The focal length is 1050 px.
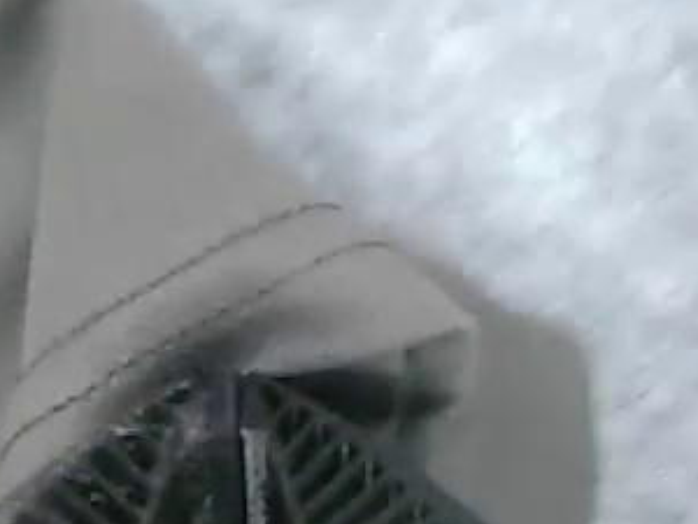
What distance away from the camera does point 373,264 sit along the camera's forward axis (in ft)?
0.44

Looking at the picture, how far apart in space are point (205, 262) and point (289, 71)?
0.144 ft

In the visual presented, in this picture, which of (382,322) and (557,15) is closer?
(382,322)

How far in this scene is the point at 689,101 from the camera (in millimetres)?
185

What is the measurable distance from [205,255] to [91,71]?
0.096ft

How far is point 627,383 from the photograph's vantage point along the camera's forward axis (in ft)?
0.60

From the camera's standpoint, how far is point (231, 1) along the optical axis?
16.1cm

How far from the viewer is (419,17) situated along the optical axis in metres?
0.17

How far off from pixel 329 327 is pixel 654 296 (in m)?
0.07

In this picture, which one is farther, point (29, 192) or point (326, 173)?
point (326, 173)

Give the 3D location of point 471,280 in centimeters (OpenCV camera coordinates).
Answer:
(2.0, 0.3, 17.3)

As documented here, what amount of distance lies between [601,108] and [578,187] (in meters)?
0.01

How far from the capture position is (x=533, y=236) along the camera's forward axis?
6.96 inches

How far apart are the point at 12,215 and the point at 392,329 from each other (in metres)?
0.05

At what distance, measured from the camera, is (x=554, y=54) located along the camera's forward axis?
0.18m

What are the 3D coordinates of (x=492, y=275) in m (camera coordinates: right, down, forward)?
(0.023, 0.002, 0.175)

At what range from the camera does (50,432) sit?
133mm

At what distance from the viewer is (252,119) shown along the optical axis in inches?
6.39

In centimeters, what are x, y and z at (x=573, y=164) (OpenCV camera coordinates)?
(3.7, -1.6, 17.9)

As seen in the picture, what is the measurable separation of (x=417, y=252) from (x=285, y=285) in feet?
0.14
